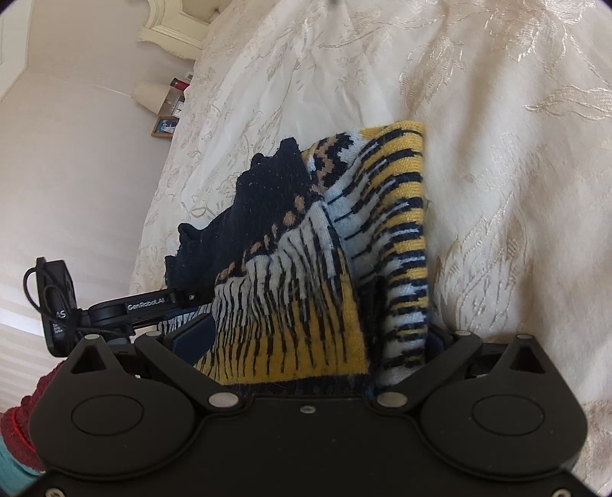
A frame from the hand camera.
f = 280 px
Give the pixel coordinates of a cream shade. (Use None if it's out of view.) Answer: (147, 96)
